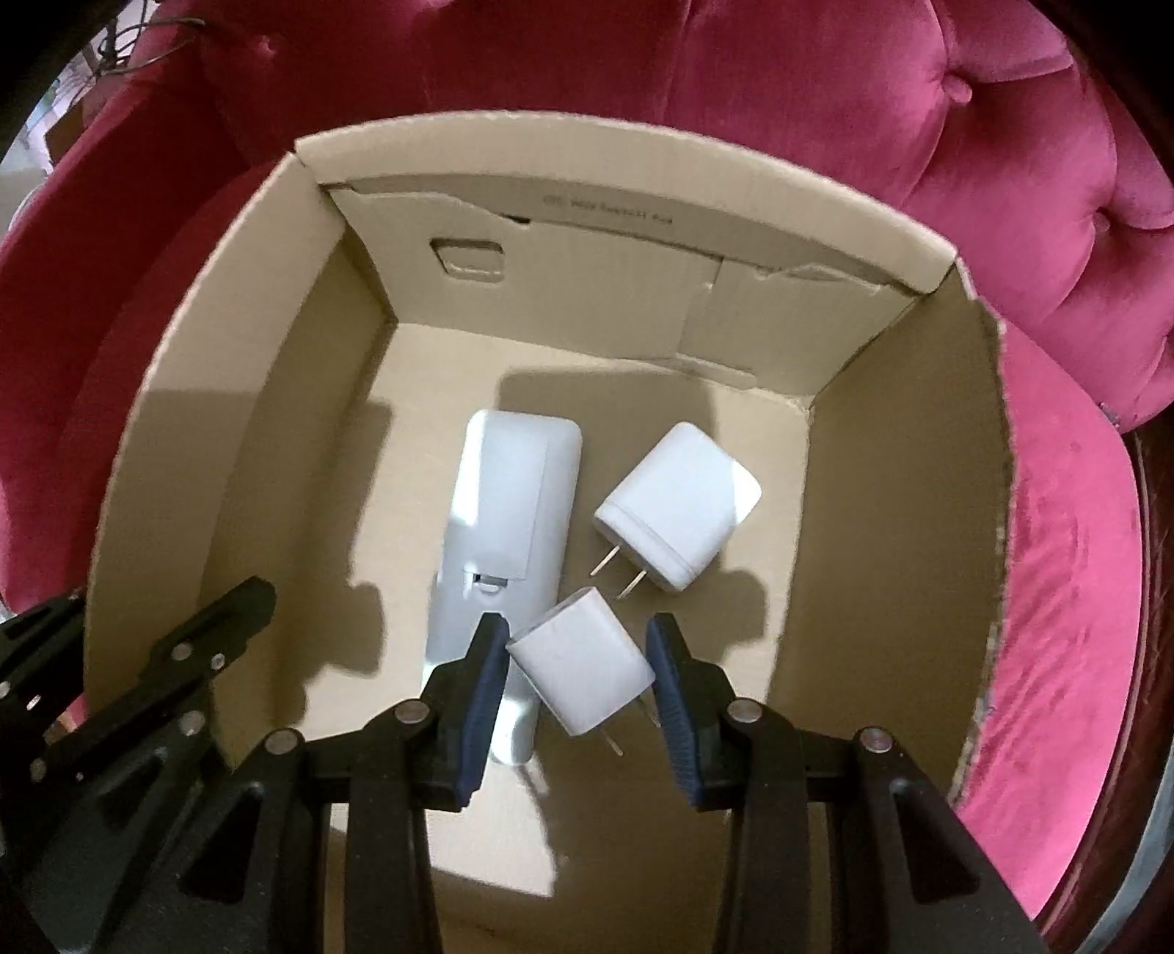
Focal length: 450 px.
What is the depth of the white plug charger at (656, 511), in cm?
15.4
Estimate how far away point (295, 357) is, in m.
0.132
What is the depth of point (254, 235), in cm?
9.3
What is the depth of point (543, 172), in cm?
10.1
